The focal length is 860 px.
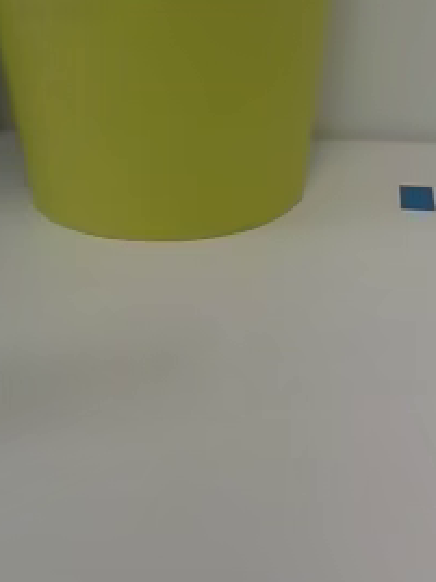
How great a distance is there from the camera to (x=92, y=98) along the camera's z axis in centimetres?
41.1

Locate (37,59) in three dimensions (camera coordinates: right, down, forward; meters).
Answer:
(-0.084, -0.107, 0.416)

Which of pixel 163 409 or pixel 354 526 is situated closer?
pixel 354 526

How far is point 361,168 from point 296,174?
8.6 centimetres

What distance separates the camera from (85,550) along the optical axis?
24.4 cm

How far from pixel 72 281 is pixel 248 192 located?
0.337 ft

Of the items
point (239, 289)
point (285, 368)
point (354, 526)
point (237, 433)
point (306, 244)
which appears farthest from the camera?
point (306, 244)

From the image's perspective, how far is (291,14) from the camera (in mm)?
412

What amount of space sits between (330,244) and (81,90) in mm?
142

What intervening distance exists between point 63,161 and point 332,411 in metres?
0.206

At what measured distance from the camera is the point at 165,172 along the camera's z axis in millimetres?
425

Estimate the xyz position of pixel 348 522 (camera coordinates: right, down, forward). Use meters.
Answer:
(0.040, 0.070, 0.254)

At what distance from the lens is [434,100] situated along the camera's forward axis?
577 mm

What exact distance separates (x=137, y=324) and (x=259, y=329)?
52 millimetres

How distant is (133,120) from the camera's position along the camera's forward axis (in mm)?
413

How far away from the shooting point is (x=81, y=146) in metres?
0.427

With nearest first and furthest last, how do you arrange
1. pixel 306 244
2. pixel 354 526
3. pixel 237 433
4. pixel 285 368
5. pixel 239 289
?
pixel 354 526 → pixel 237 433 → pixel 285 368 → pixel 239 289 → pixel 306 244

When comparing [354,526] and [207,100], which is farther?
[207,100]

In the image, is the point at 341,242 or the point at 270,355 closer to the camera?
the point at 270,355

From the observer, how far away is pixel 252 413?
0.306 m

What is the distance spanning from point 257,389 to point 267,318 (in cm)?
5.6

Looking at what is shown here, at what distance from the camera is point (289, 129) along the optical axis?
449 mm

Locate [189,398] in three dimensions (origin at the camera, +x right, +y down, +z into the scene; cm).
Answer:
(-1.0, 4.0, 31.5)
